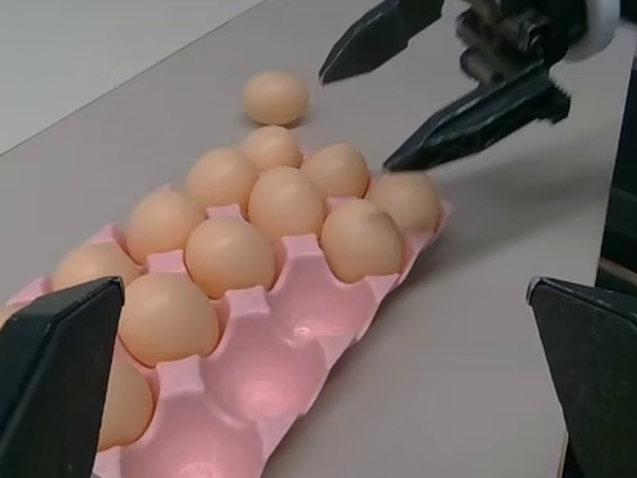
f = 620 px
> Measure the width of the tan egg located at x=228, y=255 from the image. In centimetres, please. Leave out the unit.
3.9
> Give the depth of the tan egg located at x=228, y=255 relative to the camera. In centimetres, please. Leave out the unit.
26.6
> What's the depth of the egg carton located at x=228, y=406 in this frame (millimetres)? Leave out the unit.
238
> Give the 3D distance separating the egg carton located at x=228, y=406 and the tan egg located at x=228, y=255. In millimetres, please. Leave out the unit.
65
